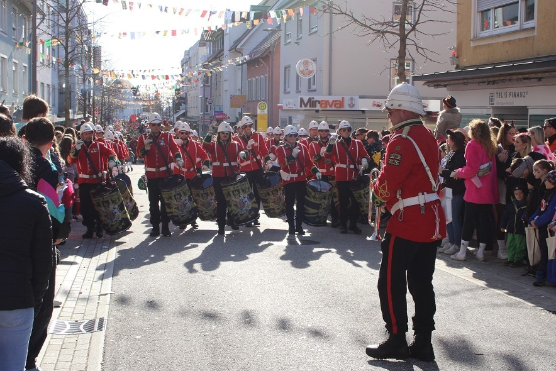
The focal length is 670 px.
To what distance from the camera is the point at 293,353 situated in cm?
541

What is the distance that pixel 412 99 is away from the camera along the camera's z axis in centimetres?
537

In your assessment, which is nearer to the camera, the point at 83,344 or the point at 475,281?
the point at 83,344

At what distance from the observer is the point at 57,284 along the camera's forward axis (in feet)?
26.7

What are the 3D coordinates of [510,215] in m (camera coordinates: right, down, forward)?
(3.24, 0.42, 9.23)

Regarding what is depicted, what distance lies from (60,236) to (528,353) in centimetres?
375

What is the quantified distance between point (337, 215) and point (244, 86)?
40.4m

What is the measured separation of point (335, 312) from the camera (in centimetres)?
665

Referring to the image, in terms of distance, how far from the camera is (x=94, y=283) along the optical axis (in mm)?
8205

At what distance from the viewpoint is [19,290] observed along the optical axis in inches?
145

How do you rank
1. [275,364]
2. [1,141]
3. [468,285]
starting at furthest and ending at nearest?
[468,285] → [275,364] → [1,141]

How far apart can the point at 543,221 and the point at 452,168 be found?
1991 millimetres

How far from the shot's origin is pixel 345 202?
12350 millimetres

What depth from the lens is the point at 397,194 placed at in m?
5.31

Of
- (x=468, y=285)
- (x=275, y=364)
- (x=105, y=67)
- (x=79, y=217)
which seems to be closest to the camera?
(x=275, y=364)

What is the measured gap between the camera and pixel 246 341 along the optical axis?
573 centimetres

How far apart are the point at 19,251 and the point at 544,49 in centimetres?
1306

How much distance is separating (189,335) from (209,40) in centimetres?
6132

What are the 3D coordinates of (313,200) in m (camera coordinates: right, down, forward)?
(0.65, 0.27, 12.24)

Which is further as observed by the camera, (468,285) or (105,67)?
(105,67)

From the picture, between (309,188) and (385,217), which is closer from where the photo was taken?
(385,217)

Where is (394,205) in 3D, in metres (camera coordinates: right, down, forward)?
(0.93, 0.16, 5.34)

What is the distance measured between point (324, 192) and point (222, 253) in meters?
2.69
